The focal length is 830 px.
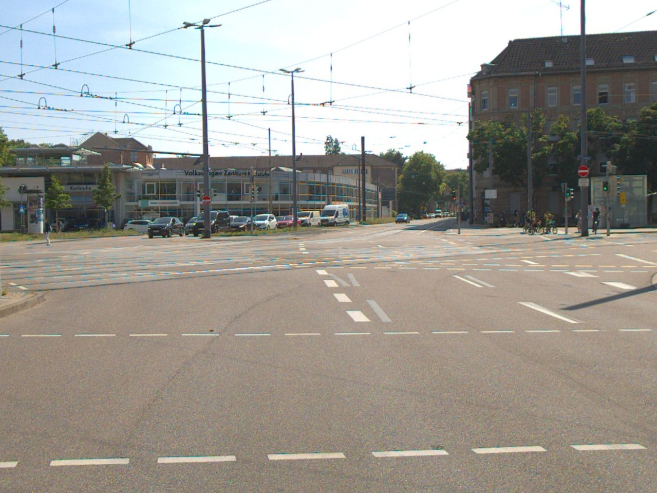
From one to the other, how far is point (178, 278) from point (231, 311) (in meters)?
6.72

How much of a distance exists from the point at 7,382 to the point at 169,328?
4.15m

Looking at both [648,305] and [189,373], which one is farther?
[648,305]

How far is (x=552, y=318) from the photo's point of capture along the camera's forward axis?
13.4 m

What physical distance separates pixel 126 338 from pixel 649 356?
20.7 ft

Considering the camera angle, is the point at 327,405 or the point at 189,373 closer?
the point at 327,405

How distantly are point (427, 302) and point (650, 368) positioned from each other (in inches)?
263

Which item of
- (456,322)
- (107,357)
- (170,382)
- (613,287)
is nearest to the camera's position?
(170,382)

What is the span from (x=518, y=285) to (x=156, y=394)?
1334cm

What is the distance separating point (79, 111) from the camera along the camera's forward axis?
99.1 ft

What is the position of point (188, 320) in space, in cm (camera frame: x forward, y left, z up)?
(1269, 216, -109)

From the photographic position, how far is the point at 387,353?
9647 millimetres

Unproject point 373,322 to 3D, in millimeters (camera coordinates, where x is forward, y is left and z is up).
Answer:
(12684, -670, -1099)

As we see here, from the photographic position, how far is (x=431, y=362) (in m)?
9.15

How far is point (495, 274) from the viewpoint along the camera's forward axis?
22.0m

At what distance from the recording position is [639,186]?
235 ft

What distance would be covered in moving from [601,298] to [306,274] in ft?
24.3

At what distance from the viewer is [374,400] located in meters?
7.07

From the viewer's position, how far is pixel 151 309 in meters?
14.0

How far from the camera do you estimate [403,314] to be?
13634 millimetres

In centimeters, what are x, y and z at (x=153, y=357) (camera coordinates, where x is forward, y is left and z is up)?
(918, 195, -117)

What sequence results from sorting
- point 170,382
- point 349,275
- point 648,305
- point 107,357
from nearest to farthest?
1. point 170,382
2. point 107,357
3. point 648,305
4. point 349,275

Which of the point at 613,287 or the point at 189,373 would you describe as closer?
the point at 189,373
